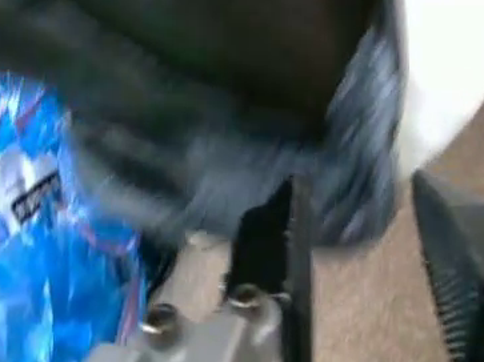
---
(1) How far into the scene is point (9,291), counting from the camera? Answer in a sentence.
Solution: Relative to the camera, point (9,291) sits at a depth of 0.746 meters.
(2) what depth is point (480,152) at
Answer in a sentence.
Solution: The camera sees point (480,152) at a depth of 0.477 meters.
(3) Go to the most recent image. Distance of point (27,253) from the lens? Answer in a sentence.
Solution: The depth of point (27,253) is 0.771 meters.
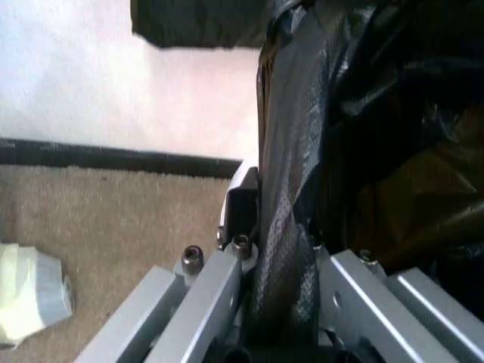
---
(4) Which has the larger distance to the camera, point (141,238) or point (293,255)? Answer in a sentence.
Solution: Comparing point (141,238) with point (293,255), the object at greater depth is point (141,238).
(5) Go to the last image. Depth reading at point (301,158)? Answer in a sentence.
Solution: Point (301,158) appears at a camera distance of 0.086 meters.
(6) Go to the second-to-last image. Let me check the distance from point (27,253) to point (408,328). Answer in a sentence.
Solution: Going straight from point (27,253) to point (408,328) covers 0.630 meters.
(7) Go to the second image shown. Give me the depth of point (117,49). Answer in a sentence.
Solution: Seen from the camera, point (117,49) lies at a depth of 0.324 meters.
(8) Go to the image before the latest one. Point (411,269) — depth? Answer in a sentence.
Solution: Looking through the camera, point (411,269) is about 0.458 meters away.
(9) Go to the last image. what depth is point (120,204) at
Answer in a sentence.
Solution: From the lens, point (120,204) is about 0.480 meters away.
